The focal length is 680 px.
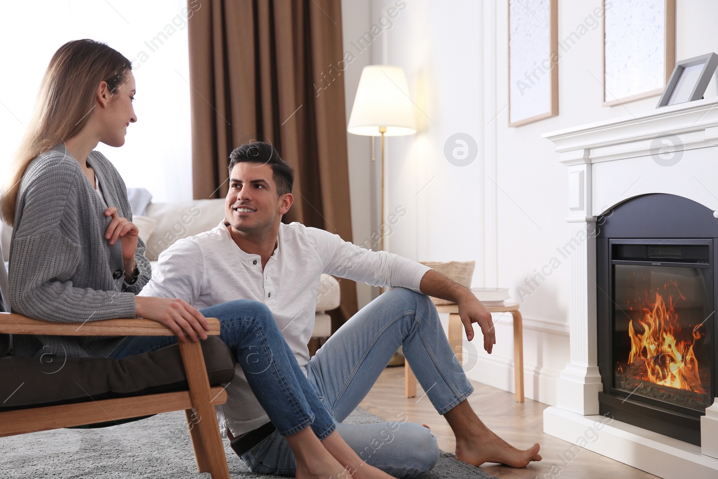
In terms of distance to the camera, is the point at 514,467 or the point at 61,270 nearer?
the point at 61,270

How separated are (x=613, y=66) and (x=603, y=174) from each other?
46 cm

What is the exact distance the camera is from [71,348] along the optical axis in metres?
1.41

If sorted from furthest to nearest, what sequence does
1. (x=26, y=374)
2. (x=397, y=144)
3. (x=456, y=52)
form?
(x=397, y=144) → (x=456, y=52) → (x=26, y=374)

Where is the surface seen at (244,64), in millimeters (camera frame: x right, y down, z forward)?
(-676, -1029, 4000)

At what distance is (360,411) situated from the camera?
2.56 m

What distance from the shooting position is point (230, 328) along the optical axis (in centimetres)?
143

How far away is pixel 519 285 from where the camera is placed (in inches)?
114

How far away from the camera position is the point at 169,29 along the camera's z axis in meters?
3.90

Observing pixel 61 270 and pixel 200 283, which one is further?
pixel 200 283

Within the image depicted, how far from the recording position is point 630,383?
2.06 metres

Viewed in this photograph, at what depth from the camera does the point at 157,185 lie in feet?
12.8

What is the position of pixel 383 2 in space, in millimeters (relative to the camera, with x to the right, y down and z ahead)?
(152, -1455, 4187)

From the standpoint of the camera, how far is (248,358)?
145cm

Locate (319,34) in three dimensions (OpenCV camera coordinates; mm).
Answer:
(-238, -1247, 4144)

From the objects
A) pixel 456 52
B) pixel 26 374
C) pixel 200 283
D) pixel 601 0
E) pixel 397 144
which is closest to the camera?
pixel 26 374

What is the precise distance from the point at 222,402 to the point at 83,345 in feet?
1.06

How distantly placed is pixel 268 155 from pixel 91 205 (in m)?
0.57

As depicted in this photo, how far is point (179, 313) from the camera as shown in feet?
4.42

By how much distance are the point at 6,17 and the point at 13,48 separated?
0.53ft

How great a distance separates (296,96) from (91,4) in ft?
4.06

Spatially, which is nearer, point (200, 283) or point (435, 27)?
point (200, 283)

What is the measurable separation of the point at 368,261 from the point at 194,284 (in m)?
0.48
